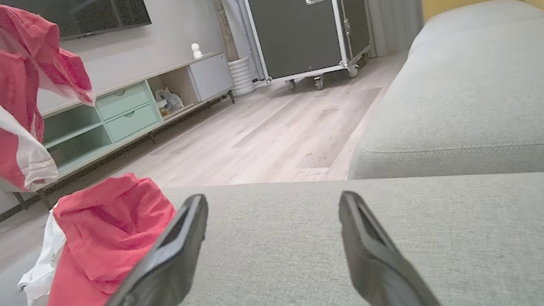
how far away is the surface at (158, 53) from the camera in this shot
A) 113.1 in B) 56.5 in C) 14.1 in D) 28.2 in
A
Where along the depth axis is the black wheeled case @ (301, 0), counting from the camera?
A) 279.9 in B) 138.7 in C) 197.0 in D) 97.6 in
D
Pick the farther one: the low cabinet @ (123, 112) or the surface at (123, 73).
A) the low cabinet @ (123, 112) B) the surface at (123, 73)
B
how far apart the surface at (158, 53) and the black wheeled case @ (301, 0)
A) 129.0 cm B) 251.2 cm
A
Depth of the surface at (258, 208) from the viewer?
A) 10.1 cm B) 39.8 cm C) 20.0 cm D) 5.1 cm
B
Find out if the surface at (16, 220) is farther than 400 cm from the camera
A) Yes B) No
B
